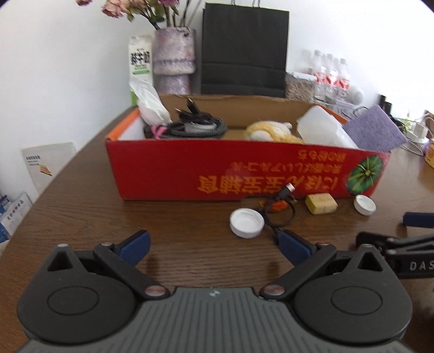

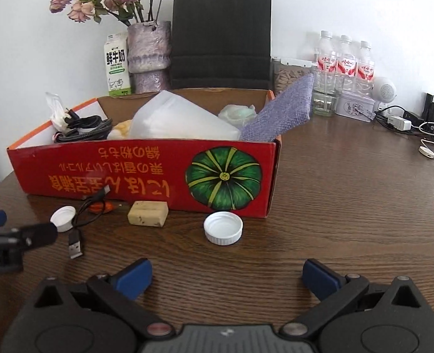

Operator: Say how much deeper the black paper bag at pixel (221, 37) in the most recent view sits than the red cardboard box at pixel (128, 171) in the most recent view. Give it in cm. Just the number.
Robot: 32
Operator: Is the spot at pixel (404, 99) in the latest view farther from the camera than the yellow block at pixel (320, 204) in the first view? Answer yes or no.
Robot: Yes.
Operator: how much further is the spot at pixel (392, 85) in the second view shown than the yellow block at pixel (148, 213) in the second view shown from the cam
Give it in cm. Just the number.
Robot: 31
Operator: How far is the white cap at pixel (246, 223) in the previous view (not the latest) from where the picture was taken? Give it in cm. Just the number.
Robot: 18
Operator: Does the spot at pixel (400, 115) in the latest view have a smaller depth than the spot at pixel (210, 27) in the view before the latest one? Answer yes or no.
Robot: No.
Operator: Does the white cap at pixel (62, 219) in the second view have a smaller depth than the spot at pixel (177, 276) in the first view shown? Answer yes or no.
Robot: No.
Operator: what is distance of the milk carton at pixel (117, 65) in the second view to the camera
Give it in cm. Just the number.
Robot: 60
